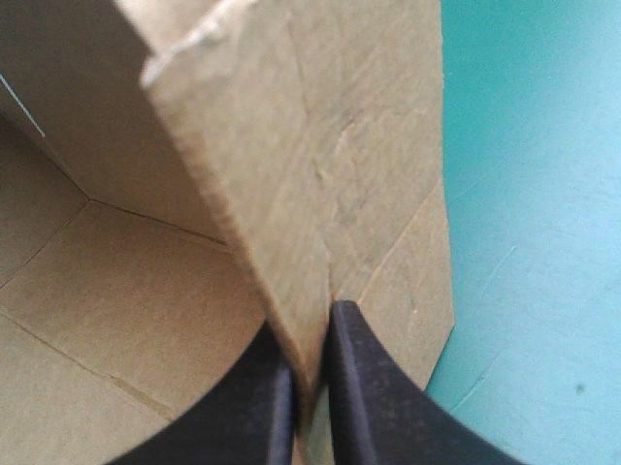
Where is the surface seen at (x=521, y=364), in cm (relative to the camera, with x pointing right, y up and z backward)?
(8.8, -6.4, -20.0)

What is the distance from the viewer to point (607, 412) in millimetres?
180

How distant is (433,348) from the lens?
191mm

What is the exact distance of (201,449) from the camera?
61 millimetres

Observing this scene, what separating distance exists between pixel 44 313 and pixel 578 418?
25.1 centimetres

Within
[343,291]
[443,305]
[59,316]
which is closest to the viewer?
[343,291]

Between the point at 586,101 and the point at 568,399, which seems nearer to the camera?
the point at 568,399

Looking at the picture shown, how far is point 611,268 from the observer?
207mm

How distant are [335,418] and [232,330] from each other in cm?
13.2

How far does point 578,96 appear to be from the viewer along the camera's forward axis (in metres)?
0.26

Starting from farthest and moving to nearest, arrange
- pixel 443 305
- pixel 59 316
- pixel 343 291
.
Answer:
pixel 59 316 > pixel 443 305 > pixel 343 291

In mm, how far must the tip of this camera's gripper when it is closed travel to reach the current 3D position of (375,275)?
22

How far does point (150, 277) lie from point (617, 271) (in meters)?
0.22

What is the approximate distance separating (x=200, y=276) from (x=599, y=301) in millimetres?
179

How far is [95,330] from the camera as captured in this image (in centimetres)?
24.3

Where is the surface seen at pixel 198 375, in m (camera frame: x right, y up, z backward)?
(-0.050, -0.075, -0.218)

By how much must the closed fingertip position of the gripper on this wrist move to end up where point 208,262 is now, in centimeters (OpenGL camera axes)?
(-5.2, 0.6, -11.7)

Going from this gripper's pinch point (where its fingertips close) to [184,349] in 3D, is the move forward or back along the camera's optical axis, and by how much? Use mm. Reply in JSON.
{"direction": "forward", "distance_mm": 103}

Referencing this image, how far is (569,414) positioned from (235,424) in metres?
0.17

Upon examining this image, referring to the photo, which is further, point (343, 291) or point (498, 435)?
point (498, 435)

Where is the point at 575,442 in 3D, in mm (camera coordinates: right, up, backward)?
(99, -86, -179)

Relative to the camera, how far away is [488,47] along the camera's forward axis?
0.984ft

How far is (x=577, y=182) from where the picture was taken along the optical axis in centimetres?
23.3

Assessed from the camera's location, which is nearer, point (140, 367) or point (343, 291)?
point (343, 291)

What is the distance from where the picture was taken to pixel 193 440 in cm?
6.3

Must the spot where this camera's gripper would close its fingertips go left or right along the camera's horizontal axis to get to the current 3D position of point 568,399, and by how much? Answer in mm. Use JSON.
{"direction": "right", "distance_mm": 99}

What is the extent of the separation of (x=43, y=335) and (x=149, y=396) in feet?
0.24
